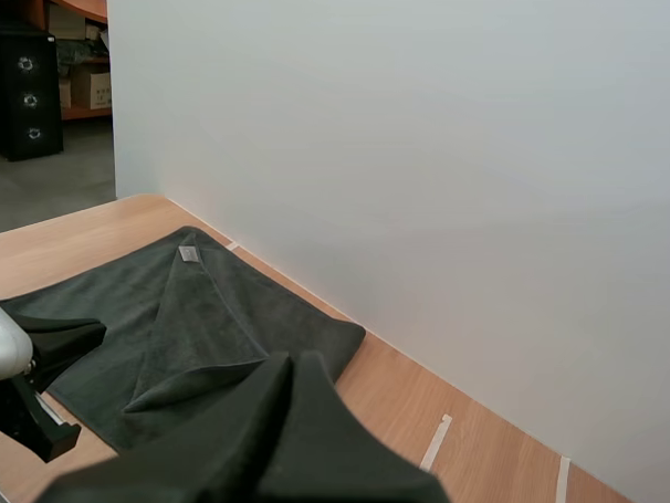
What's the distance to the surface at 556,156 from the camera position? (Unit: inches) 17.8 inches.
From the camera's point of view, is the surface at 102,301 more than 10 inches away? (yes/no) Yes.
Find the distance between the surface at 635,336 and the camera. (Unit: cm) 47.8 centimetres.
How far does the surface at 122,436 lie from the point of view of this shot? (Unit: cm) 44.2 centimetres.
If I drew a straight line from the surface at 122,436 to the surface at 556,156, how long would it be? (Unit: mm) 543 millimetres.
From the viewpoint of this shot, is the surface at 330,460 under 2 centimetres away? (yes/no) No.
